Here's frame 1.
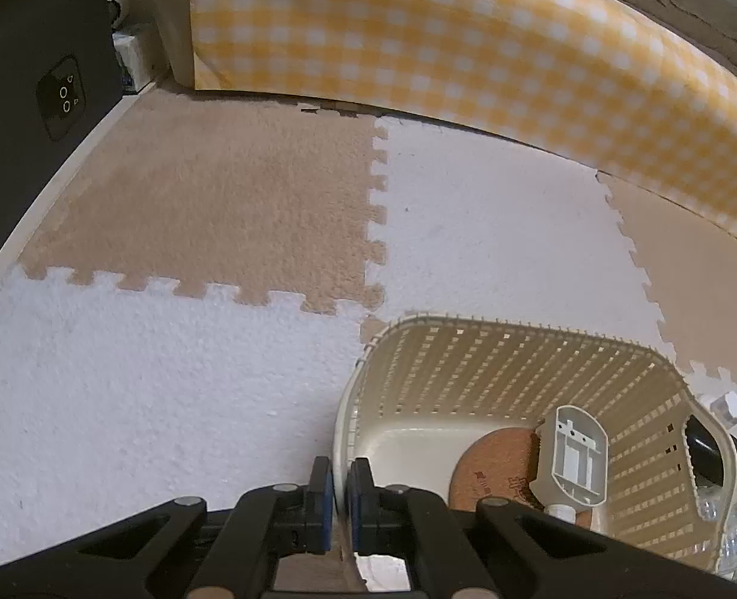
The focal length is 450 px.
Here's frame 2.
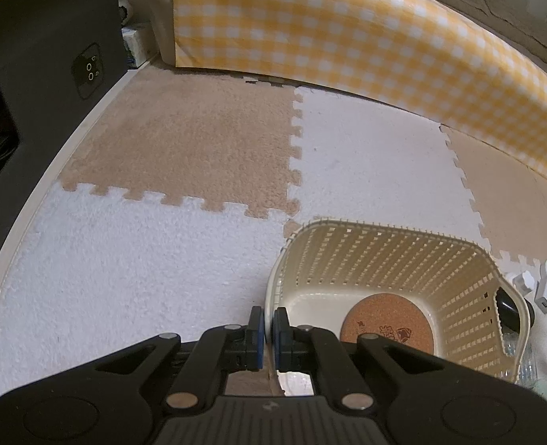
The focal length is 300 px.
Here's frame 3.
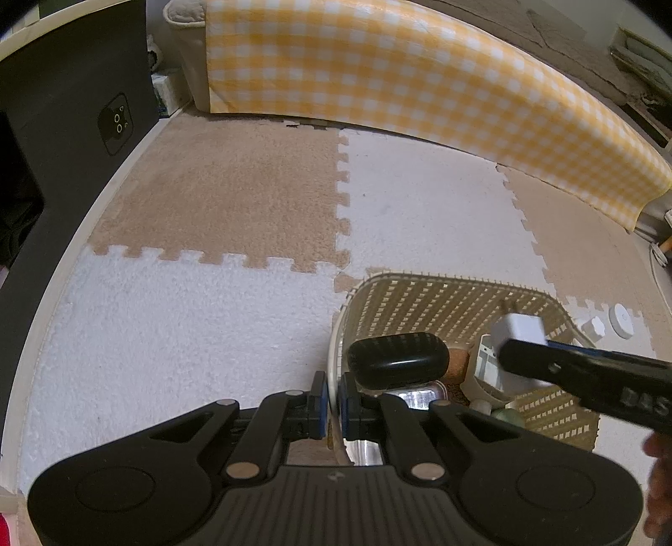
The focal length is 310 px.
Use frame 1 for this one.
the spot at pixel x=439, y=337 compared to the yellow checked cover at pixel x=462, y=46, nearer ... The spot at pixel x=439, y=337
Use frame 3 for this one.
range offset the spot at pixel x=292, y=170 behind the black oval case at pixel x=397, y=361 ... 6 in
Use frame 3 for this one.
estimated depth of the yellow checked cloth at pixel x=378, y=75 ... 14 in
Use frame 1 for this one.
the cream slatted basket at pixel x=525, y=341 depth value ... 9 in
